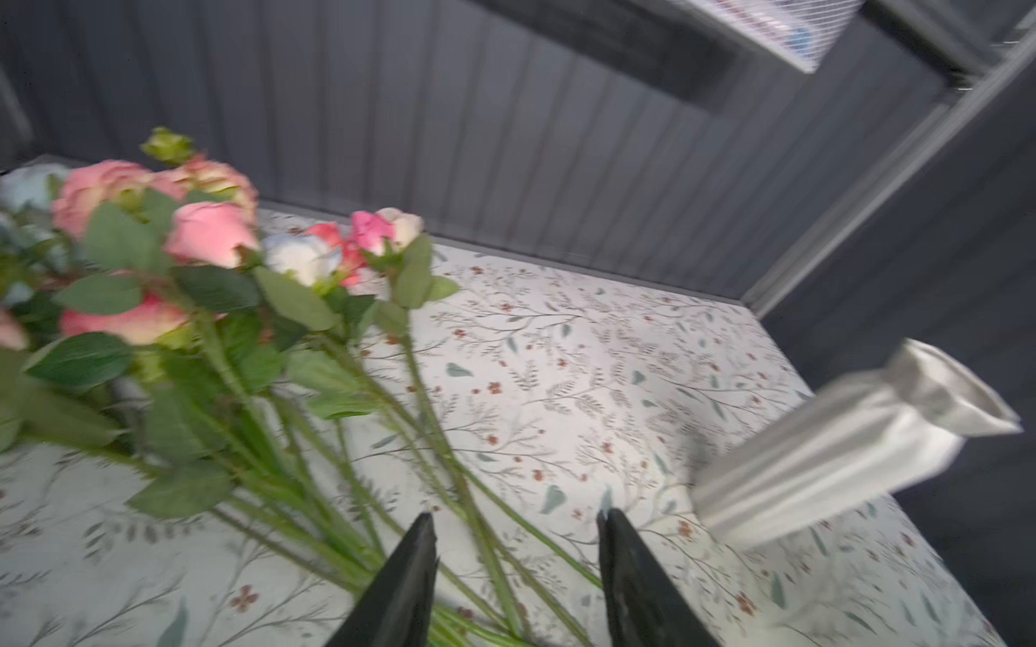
### Leave the rightmost of the two items and take the other. Which one gets taken, the white bloom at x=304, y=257 or the white vase?
the white bloom

### If the picture stays fixed, which way must the frame move to put the white vase in the centre, right or left?
right

### Suppose the photo is turned upside down. Does the white bloom end up nearer the top than the white vase?
no

### If your eyes travel down the frame, which of the white vase or the white bloom is the final one they meet?
the white vase

### Suppose the picture is shown in a mirror. Does the white bloom then appear on the left?
no

